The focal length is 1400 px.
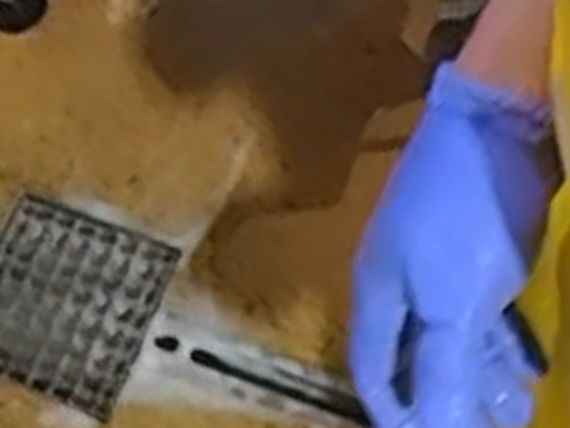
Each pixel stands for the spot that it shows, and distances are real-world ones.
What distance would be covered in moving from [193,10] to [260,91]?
144 mm

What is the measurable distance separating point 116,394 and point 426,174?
39.40 inches

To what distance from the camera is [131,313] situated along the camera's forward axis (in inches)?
59.50

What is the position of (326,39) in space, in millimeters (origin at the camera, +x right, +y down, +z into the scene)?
(47, -196, 1575)

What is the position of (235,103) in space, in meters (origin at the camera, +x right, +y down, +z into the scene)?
(-0.054, -0.123, 1.553)

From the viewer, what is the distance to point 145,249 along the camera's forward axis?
1.54 m

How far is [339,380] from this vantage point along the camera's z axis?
1445 mm

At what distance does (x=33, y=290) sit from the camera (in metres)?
1.52

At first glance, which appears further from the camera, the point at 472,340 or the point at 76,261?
the point at 76,261

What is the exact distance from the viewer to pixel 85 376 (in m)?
1.49

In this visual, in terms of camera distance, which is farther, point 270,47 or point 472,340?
point 270,47

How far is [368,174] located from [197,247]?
20.1 cm

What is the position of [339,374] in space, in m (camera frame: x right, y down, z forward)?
(0.056, 0.164, 1.448)

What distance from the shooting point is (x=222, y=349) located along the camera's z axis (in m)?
1.46

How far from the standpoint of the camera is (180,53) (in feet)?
5.22

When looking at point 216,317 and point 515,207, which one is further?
point 216,317

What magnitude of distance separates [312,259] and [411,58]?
27.8 centimetres

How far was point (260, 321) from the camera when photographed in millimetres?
1468

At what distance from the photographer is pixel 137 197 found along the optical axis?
1.55 metres

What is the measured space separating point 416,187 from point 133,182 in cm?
104.6

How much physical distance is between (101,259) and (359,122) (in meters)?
0.32
